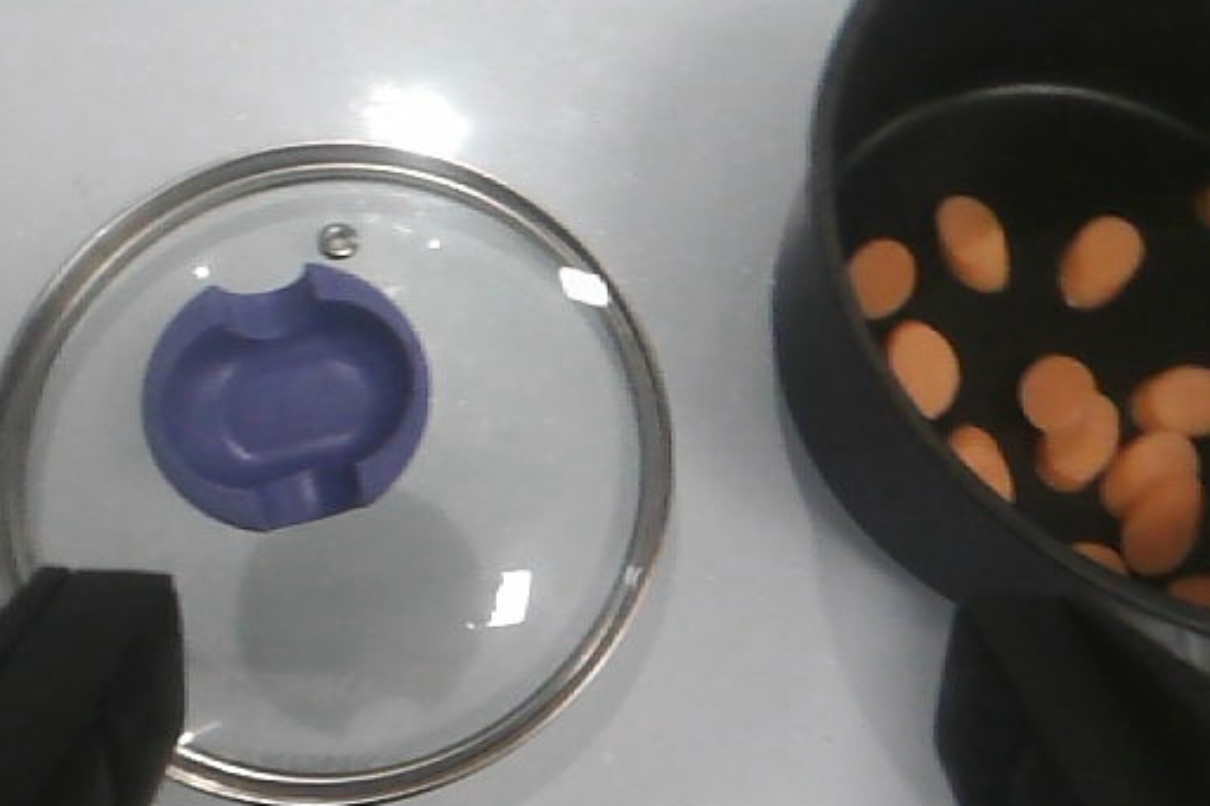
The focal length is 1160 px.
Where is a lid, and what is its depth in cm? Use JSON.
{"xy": [334, 386], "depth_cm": 25.9}
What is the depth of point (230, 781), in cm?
27.3
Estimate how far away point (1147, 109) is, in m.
0.324
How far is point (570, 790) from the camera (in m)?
0.280
